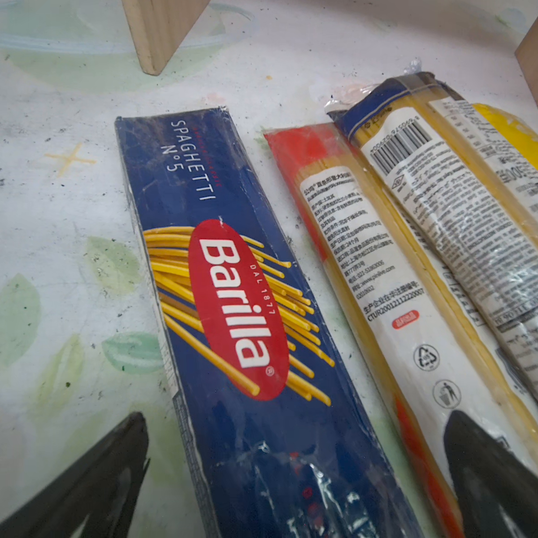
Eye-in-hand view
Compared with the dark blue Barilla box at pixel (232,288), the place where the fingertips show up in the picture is lower.
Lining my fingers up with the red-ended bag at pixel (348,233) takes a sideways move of 0.030 meters to the right.
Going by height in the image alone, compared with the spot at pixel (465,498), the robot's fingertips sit higher.
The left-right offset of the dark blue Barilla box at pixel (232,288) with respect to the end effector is 0.027 meters to the left.
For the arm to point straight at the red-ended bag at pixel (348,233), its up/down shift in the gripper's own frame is 0.024 meters up.
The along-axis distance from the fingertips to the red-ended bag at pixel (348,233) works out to 0.095 meters.
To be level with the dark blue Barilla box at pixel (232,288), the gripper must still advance 0.052 meters.
